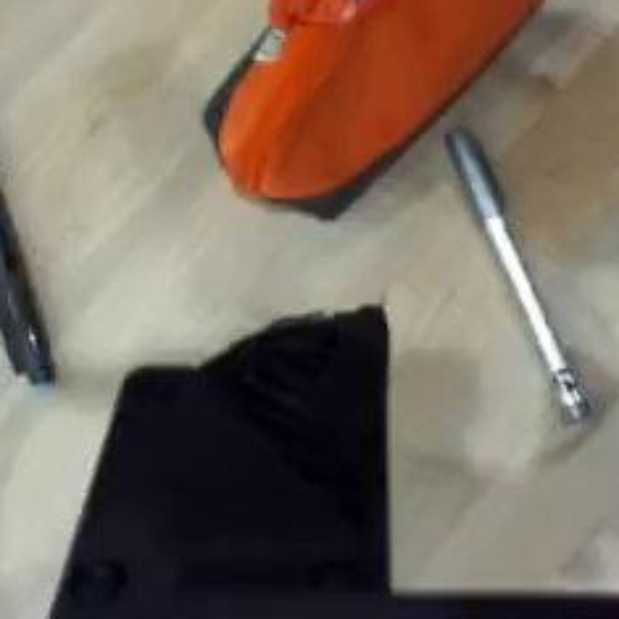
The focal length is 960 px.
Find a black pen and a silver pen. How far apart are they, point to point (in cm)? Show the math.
Black pen: pixel (6, 238), depth ≈ 41.1 cm
Silver pen: pixel (517, 277), depth ≈ 42.9 cm
Gap in the image plane ≈ 22.2 cm
Depth gap = 42.9 − 41.1 = 1.8 cm
Total distance = √(gap in the image plane² + depth gap²) = √(22.2² + 1.8²) = 22.3 cm
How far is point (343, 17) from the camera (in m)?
0.34
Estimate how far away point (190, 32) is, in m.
0.44
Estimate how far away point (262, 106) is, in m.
0.37
